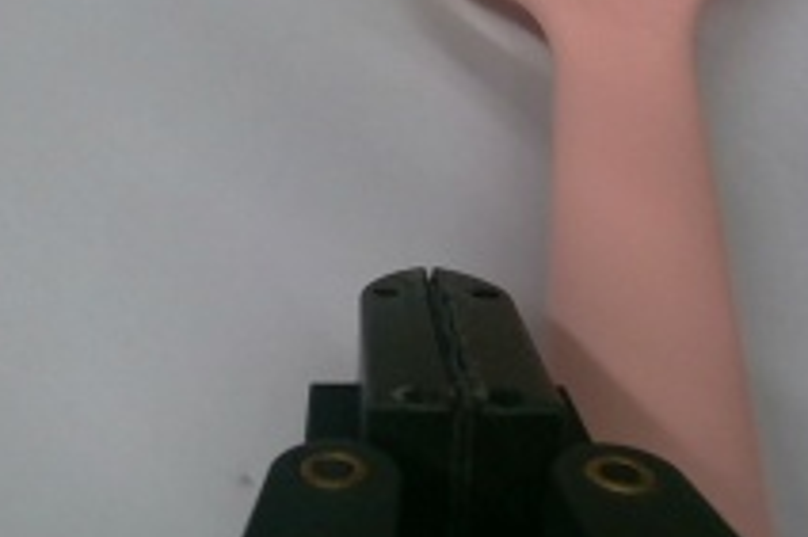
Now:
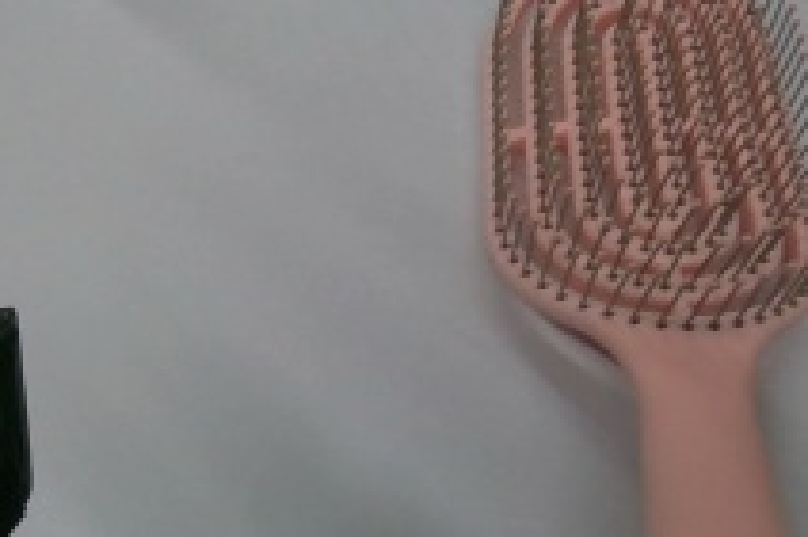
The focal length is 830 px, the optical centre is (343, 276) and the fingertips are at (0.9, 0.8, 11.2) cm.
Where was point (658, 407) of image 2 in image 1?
[575, 61]
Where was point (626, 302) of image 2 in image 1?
out of view
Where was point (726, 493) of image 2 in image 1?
[646, 148]
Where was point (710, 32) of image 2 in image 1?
out of view
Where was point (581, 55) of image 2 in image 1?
out of view
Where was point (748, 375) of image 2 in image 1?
[691, 20]
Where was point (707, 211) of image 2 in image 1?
out of view
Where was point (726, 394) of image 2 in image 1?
[659, 42]
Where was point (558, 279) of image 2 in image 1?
out of view
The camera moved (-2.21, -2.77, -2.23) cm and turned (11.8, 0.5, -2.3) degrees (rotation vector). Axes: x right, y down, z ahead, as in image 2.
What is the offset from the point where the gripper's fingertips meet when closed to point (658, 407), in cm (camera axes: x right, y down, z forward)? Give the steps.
In image 1: (575, 61)
Lens distortion: small
With the camera's turn undone = (575, 61) rotated by (-11.8, -0.5, 2.3) degrees = (565, 246)
Shift in y = 246 - 407 = -161 px
Pixels from centre = 246 - 276 = -30 px
Depth = (focal length * move down - pixels from centre * move ahead) / shift = (830 * (-2.77) - (-30) * (-2.23)) / (-161) = (-2299.1 - 66.9) / (-161) = -2366 / (-161) = 14.7 cm
Right of the camera = (x - centre x) * depth / focal length = (658 - 343) * 14.7 / 830 = 5.6 cm
Down from the camera = (y - centre y) * depth / focal length = (407 - 276) * 14.7 / 830 = 2.3 cm
From the fingertips = (right, down, depth) - fingertips = (5.6, 2.3, 14.7) - (0.9, 0.8, 11.2) = (4.7, 1.5, 3.5) cm
Between the fingers? no
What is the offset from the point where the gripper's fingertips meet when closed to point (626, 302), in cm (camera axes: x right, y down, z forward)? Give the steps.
In image 1: out of view, so can't triangulate
Depth ~ 16.1 cm
Right of the camera = (x - centre x) * depth / focal length = (626 - 343) * 16.1 / 830 = 5.5 cm
Down from the camera = (y - centre y) * depth / focal length = (302 - 276) * 16.1 / 830 = 0.5 cm
From the fingertips = (right, down, depth) - fingertips = (5.5, 0.5, 16.1) - (0.9, 0.8, 11.2) = (4.6, -0.3, 4.9) cm
Between the fingers? no
